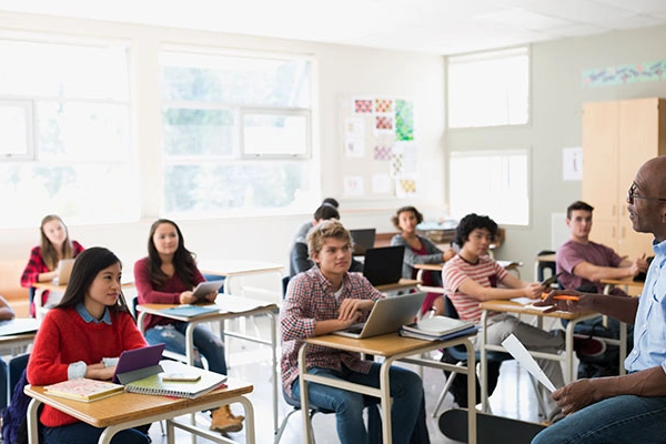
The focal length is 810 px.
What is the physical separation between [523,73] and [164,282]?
19.4 ft

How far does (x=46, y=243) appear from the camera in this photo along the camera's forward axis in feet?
19.2

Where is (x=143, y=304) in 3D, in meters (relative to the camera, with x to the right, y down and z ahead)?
(-1.03, 0.45, 4.42)

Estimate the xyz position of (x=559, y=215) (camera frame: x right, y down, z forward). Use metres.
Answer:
(2.46, -0.07, 8.75)

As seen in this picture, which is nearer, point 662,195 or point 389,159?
point 662,195

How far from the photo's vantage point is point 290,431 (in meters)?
4.38

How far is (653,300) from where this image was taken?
226cm

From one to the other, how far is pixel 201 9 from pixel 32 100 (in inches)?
65.8

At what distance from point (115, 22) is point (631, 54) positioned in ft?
16.5

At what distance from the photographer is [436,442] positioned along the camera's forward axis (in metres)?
4.15

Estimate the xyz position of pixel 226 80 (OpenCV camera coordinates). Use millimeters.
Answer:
(-1081, -1443, 8298)

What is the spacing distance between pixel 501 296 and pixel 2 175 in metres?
4.73

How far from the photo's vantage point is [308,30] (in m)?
8.00

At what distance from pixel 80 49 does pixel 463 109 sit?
4.59 m

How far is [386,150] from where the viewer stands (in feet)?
30.6

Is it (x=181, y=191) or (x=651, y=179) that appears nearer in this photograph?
(x=651, y=179)

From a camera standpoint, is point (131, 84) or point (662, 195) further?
point (131, 84)

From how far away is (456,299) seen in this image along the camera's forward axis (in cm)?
445

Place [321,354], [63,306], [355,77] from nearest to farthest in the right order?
[63,306] < [321,354] < [355,77]

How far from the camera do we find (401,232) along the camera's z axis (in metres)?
6.36

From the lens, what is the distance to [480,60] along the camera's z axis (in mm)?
9560

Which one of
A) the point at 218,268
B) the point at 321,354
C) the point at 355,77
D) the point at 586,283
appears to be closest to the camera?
the point at 321,354

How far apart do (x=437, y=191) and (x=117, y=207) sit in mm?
4032
